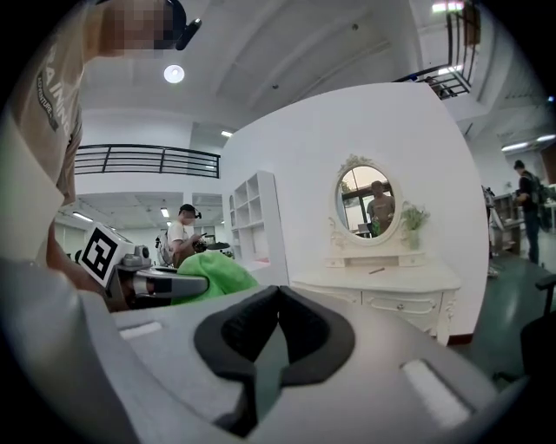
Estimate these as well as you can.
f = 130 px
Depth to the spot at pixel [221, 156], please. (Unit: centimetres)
319.7 cm

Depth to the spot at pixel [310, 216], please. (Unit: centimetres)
133.5 cm

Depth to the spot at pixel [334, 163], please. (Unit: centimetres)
110.5 cm

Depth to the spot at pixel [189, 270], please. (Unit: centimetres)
17.7 cm

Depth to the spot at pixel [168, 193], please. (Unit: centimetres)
255.8 cm

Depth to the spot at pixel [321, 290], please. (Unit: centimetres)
75.6 cm

